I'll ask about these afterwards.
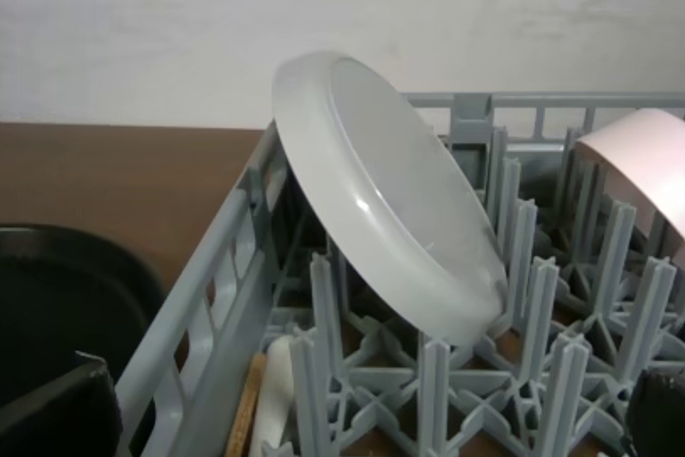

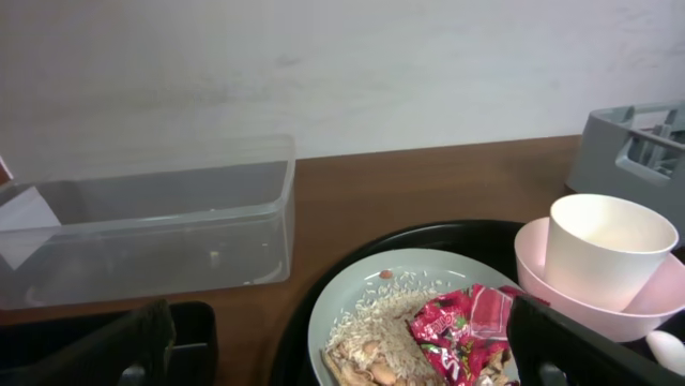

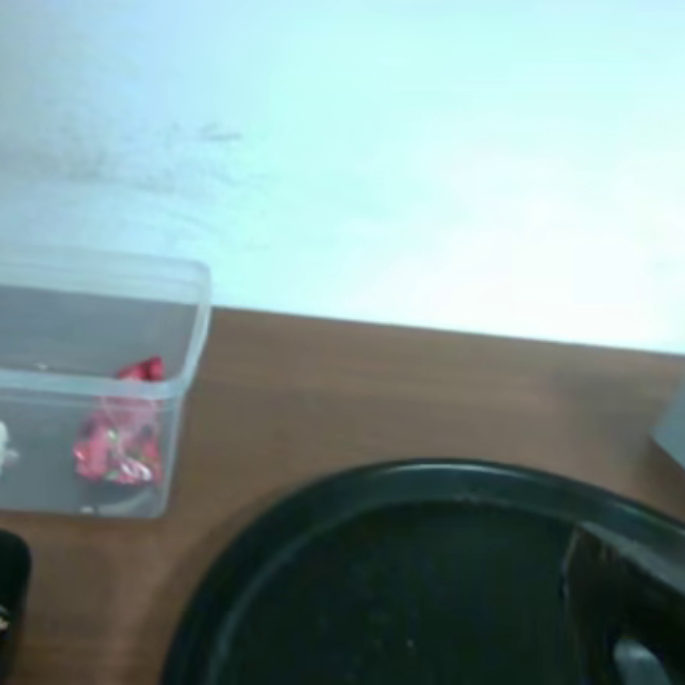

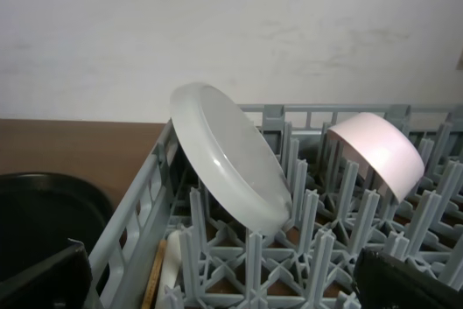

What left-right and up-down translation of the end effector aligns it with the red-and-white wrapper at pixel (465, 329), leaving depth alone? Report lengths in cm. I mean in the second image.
Right 8.9 centimeters, then down 12.7 centimeters.

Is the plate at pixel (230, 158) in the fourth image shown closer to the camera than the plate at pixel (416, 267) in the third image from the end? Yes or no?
Yes.

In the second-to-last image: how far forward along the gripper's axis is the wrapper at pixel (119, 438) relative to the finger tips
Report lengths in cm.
19.4 centimeters.

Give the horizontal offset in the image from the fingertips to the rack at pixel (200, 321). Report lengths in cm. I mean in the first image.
Left 8.0 centimeters.

